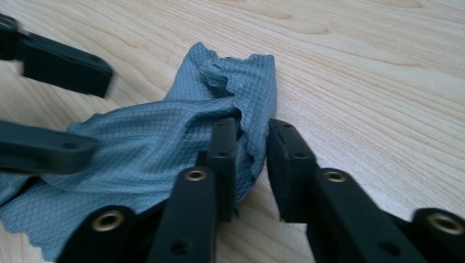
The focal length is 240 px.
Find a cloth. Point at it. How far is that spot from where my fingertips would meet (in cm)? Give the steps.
Where the fingertips would meet: at (250, 145), depth: about 11.2 cm
Cloth: at (152, 135), depth: about 12.4 cm
Forward = object depth - fingertip depth = 12.4 - 11.2 = 1.2 cm
Right of the fingertips: about -5.0 cm
Down from the fingertips: about -0.4 cm
Total distance = sqrt(forward^2 + right^2 + down^2) = sqrt(1.2^2 + (-5.0)^2 + (-0.4)^2) = 5.2 cm
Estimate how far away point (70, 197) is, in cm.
11.9
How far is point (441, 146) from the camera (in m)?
0.13
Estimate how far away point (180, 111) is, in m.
0.12
